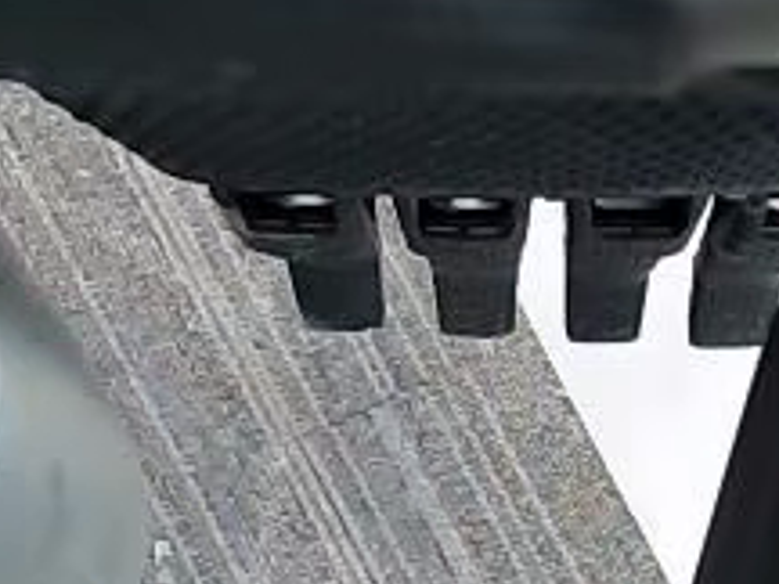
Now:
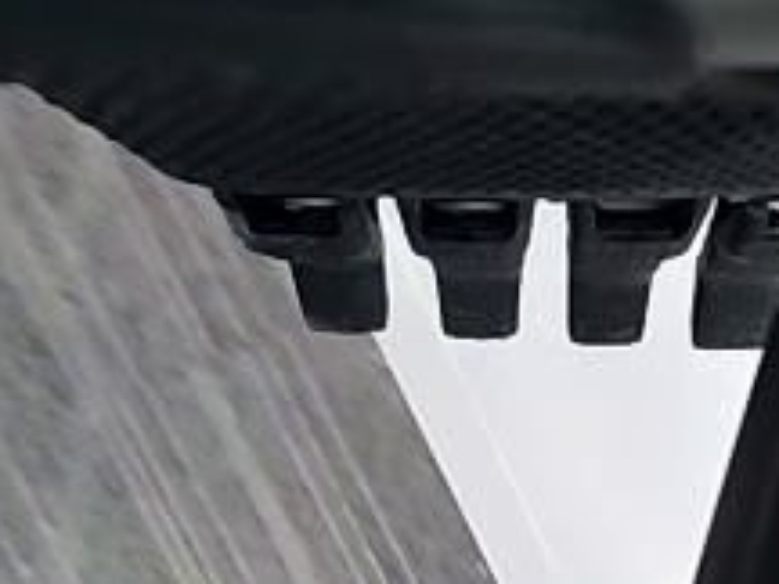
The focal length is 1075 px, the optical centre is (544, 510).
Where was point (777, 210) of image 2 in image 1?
on the gripper
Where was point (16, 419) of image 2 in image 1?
[210, 465]
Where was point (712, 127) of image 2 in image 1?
on the gripper
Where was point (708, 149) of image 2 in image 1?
on the gripper
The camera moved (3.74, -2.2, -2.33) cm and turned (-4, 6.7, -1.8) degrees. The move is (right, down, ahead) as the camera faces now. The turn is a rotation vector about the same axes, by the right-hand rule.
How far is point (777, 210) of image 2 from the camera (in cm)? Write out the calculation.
Match in image 1: it moves with the camera, so can't triangulate
Depth ≈ 10.5 cm
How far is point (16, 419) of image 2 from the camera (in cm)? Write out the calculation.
Match in image 1: (210, 465)
Lens distortion: small
With the camera's turn undone = (210, 465) rotated by (4, -6.7, 1.8) degrees = (67, 373)
Parallax in x = 67 − 16 = 51 px
Pixels from centre = 67 − 544 = -477 px
Depth = (focal length × move right − pixels from centre × move ahead) ÷ parallax = (1075 × 3.74 − (-477) × (-2.33)) ÷ 51 = (4020.5 − 1111.41) ÷ 51 = 2909.09 ÷ 51 = 57.0 cm
